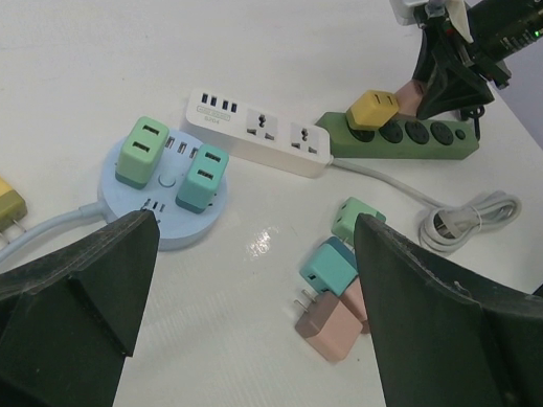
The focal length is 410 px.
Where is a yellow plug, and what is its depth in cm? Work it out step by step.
Position in the image: (375, 107)
Opposite edges: (352, 129), (391, 93)
Apparent size = sqrt((391 - 352)^2 + (129 - 93)^2) = 53 px
Real size: about 5.8 cm
Depth = focal length * real size / apparent size = 410 * 5.8 / 53 = 44.9 cm
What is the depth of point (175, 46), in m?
0.467
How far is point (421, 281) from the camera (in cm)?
8.3
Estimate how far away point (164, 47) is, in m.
0.460
